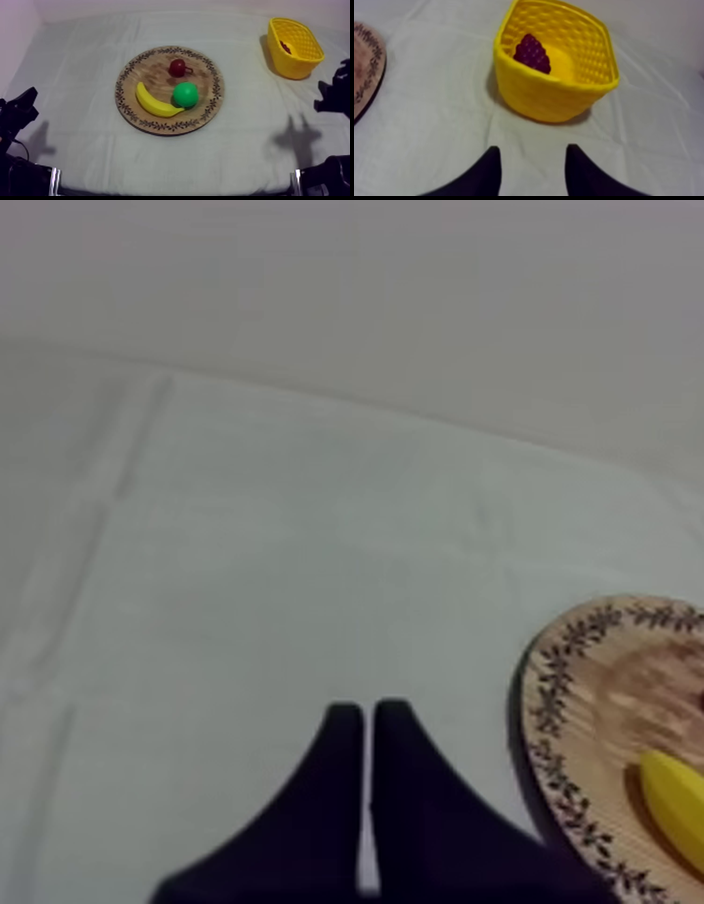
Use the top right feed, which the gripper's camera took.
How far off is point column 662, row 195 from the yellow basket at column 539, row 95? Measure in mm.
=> Approx. 279 millimetres.
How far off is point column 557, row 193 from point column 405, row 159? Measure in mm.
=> Approx. 204 millimetres.
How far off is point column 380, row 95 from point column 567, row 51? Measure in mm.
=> Approx. 360 millimetres.
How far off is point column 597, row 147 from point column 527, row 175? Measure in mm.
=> Approx. 130 millimetres.
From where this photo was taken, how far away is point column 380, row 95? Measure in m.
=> Approx. 0.295 metres.
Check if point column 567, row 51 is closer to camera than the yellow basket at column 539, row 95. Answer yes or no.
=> No.
